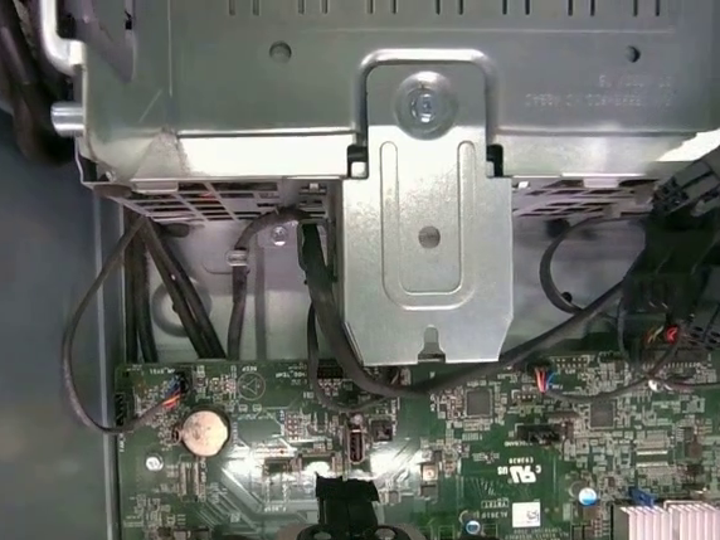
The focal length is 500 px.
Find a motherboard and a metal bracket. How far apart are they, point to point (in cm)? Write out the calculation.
Motherboard: at (483, 458), depth ≈ 23.0 cm
Metal bracket: at (424, 223), depth ≈ 14.2 cm
Gap in the image plane ≈ 10.5 cm
Depth gap = 23.0 - 14.2 = 8.8 cm
Straight-line distance = √(gap in the image plane² + depth gap²) = √(10.5² + 8.8²) = 13.7 cm
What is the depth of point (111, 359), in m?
0.22
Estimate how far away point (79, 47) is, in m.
0.08
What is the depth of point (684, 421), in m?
0.23
